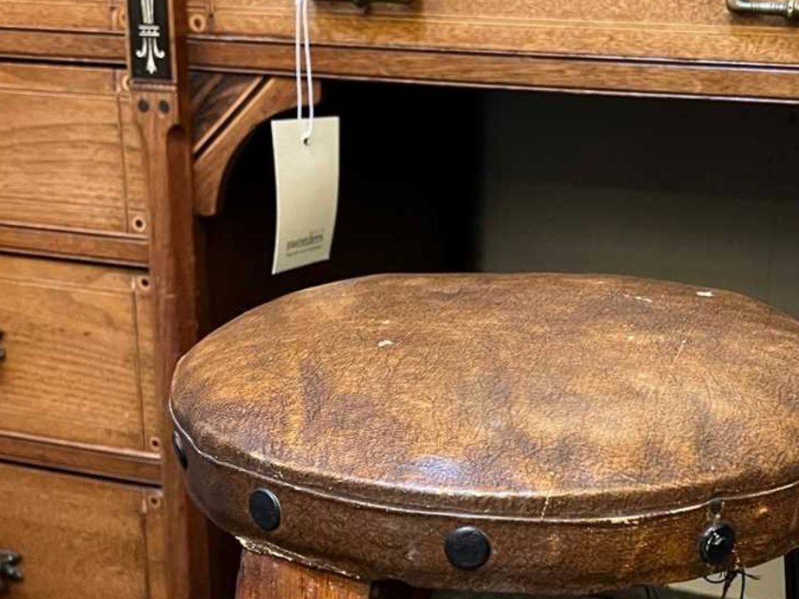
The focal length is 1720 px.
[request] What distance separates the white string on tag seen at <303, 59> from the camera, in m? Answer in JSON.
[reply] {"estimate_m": 1.077}
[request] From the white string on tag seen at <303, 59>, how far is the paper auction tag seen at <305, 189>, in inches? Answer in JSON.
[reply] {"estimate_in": 3.2}
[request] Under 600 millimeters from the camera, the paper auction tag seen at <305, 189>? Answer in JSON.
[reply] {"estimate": false}
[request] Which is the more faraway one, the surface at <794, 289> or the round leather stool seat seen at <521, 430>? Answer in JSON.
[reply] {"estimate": "surface at <794, 289>"}
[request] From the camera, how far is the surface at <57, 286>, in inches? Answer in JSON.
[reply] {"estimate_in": 46.6}
